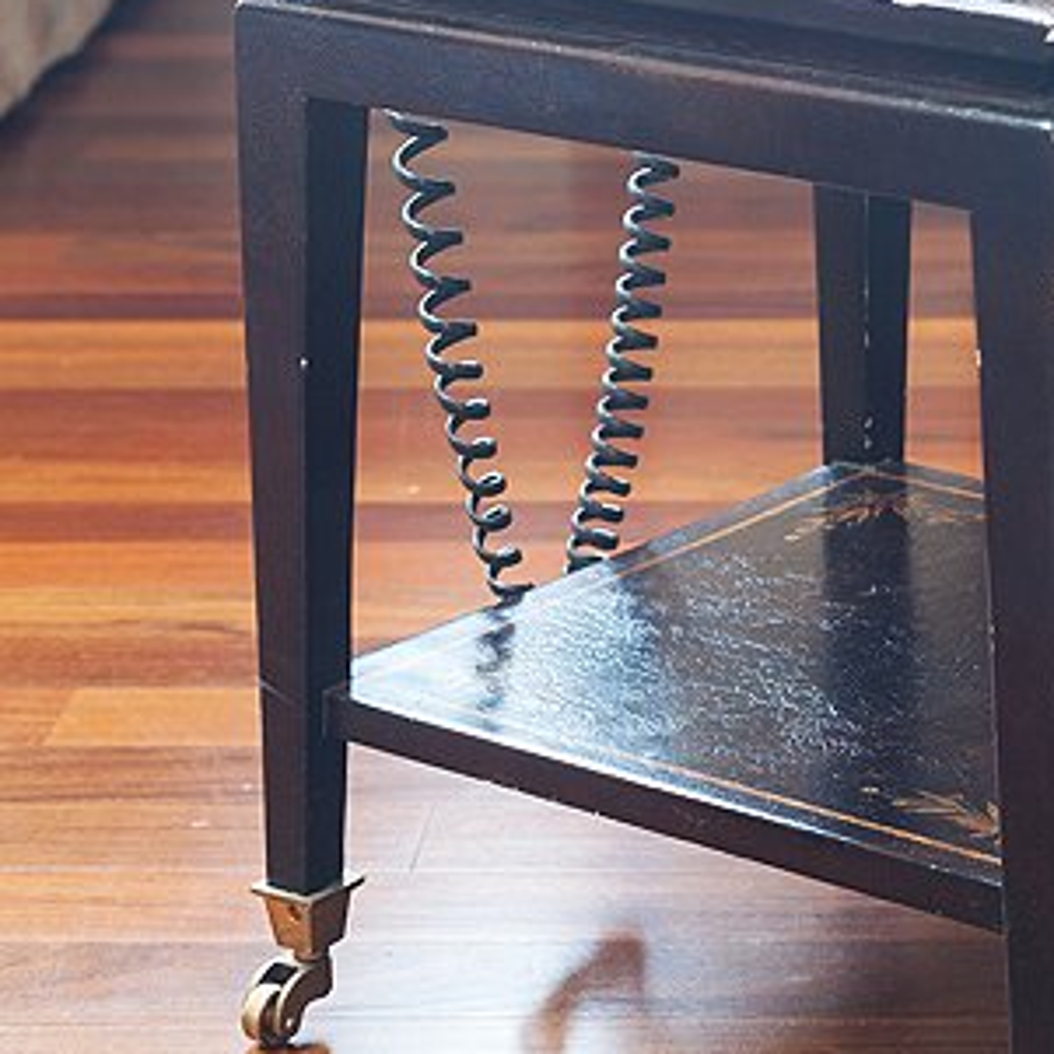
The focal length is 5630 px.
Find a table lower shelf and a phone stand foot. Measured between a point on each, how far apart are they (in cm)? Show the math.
Table lower shelf: pixel (891, 688), depth ≈ 175.7 cm
Phone stand foot: pixel (302, 961), depth ≈ 176.6 cm
Offset across the image ≈ 20.4 cm
Depth offset = 176.6 - 175.7 = 0.9 cm
Total distance = √(offset across the image² + depth offset²) = √(20.4² + 0.9²) = 20.4 cm
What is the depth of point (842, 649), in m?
1.792
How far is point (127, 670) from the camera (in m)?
2.051
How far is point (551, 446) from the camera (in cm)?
231.0
